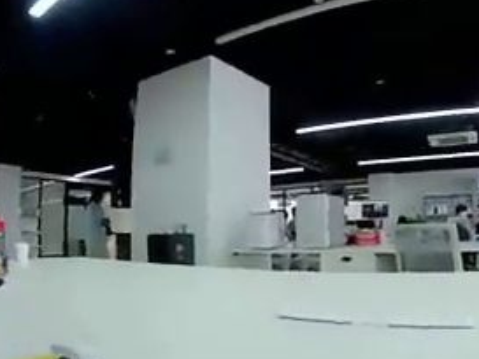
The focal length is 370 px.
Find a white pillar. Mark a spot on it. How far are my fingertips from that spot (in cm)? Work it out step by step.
Where the fingertips would meet: pixel (311, 356), depth ≈ 12.8 cm
White pillar: pixel (202, 112), depth ≈ 330.1 cm
Forward = object depth - fingertip depth = 330.1 - 12.8 = 317.3 cm
Right of the fingertips ≈ -73.6 cm
Down from the fingertips ≈ -91.8 cm
Total distance = √(forward² + right² + down²) = √(317.3² + (-73.6)² + (-91.8)²) = 338.4 cm
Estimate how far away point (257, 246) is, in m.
3.125
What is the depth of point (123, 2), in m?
2.538
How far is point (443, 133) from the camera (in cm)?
511.3
